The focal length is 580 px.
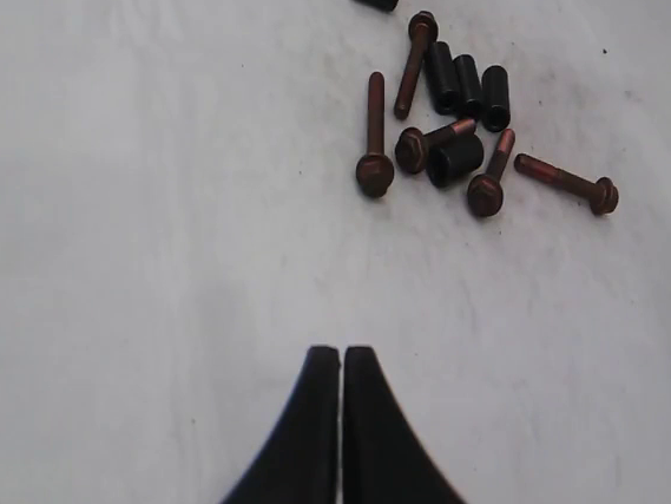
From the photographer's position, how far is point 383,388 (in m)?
0.101

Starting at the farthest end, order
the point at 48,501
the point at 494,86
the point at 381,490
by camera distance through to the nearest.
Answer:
the point at 494,86, the point at 48,501, the point at 381,490

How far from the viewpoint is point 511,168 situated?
284 millimetres

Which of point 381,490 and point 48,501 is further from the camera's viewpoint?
point 48,501

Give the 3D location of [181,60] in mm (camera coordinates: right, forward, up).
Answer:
(-63, 233, 78)

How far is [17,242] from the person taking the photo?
17.9 centimetres

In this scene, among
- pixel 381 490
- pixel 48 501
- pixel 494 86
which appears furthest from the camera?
pixel 494 86

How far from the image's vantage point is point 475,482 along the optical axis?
0.204 m

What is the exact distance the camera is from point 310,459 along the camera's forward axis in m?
0.083

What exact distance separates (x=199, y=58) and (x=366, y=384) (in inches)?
7.13

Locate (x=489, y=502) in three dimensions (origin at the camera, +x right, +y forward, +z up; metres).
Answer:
(0.051, 0.199, -0.082)

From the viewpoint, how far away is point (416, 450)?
0.086 m

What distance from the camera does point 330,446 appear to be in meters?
0.087

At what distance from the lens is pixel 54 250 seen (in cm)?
18.2

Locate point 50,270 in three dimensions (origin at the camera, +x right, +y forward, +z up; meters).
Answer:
(-0.087, 0.179, -0.006)

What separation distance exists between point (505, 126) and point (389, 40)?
0.073m

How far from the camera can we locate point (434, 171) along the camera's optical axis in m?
0.256

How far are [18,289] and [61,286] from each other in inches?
0.45

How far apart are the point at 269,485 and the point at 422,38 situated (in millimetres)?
257

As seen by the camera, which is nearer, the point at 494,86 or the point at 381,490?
the point at 381,490

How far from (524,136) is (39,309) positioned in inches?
9.23

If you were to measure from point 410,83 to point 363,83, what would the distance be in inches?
0.89
